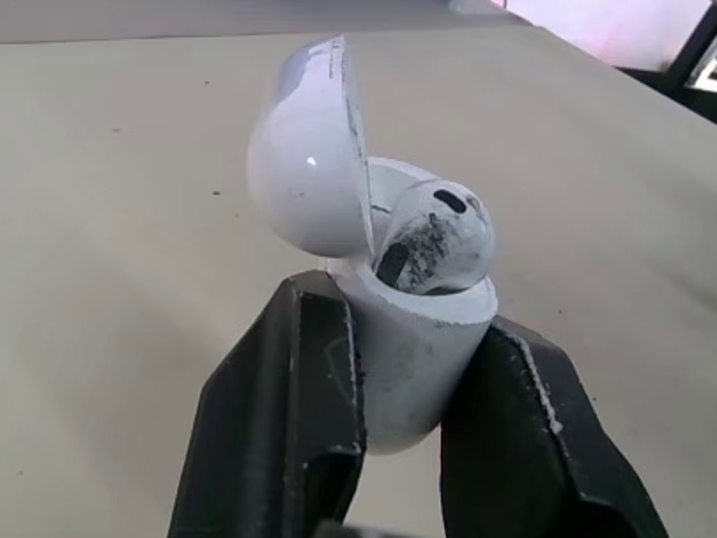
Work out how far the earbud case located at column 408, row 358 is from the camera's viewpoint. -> 0.078 m
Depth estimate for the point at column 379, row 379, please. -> 0.080 m
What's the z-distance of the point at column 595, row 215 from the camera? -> 0.369 m
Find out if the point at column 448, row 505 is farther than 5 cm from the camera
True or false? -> true
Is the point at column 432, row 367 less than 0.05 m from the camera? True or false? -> false
